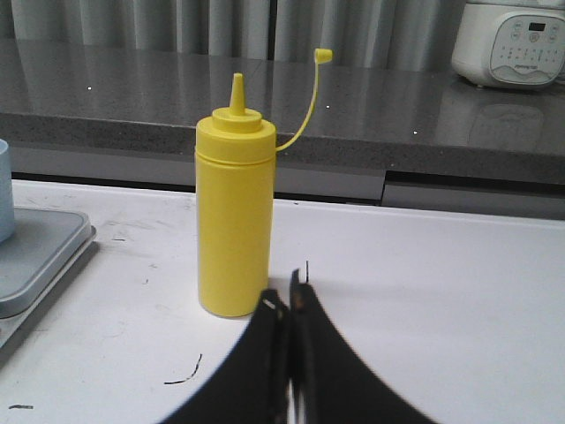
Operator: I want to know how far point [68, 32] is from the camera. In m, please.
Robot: Roughly 1.148 m.
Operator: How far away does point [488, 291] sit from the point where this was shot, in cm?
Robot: Point [488, 291] sits about 43.8 cm away.
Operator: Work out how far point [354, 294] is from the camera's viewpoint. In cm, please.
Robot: 41.9 cm, roughly.
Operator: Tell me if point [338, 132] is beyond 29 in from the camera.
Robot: No
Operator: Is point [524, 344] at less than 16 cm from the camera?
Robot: No
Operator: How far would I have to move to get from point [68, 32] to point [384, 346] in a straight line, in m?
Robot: I get 1.160 m.
